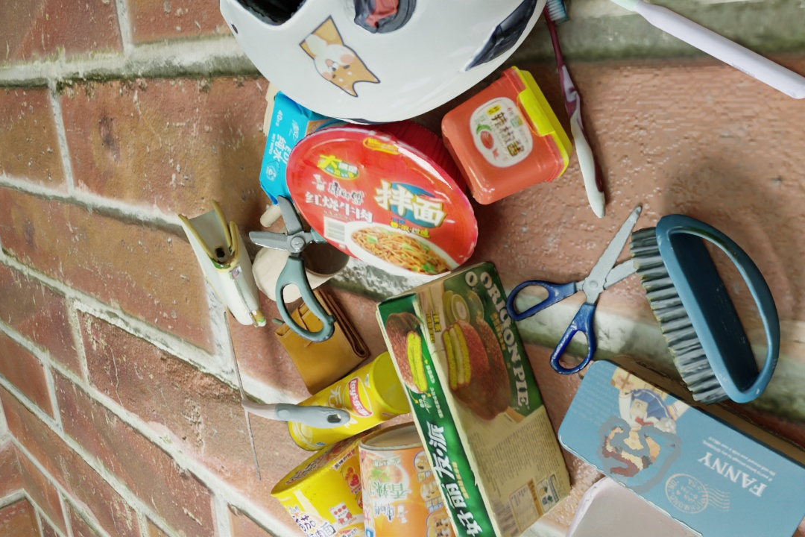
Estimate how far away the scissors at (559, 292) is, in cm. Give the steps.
Edges: (506, 302), (640, 213)
True size parallel to the image plane ≈ 13.9 cm
Size in pixels = √((640 - 506)² + (302 - 213)²) = 161 px
Focal length ≈ 680 px
Distance from the camera = focal length · true size / size in pixels = 680 · 13.9 / 161 = 58.7 cm
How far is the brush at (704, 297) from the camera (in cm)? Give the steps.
Edges: (674, 214), (753, 400)
True size parallel to the image plane ≈ 14.5 cm
Size in pixels = √((753 - 674)² + (400 - 214)²) = 202 px
Distance from the camera = focal length · true size / size in pixels = 680 · 14.5 / 202 = 48.8 cm
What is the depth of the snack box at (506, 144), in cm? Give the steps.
Edges: (502, 72), (557, 178)
True size parallel to the image plane ≈ 9.8 cm
Size in pixels = √((557 - 502)² + (178 - 72)²) = 119 px
Distance from the camera = focal length · true size / size in pixels = 680 · 9.8 / 119 = 56.0 cm
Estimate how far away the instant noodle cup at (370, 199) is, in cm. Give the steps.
Edges: (290, 198), (469, 198)
True size parallel to the image plane ≈ 17.1 cm
Size in pixels = 469 - 290 = 179 px
Distance from the camera = focal length · true size / size in pixels = 680 · 17.1 / 179 = 65.0 cm
